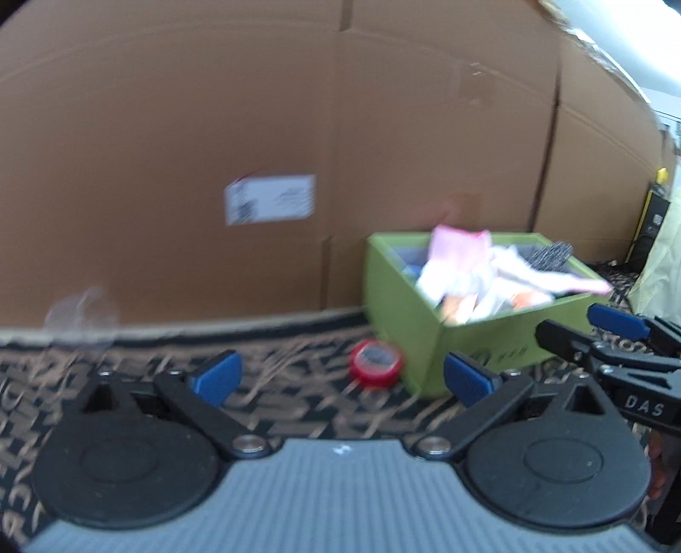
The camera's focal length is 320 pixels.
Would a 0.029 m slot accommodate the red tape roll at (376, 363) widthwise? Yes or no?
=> No
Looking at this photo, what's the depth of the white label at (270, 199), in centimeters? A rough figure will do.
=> Approx. 32 cm
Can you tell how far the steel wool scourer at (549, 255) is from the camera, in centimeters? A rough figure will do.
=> Approx. 42 cm
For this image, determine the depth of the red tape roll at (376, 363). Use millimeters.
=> Approx. 308 mm
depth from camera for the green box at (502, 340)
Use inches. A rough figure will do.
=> Approx. 11 in
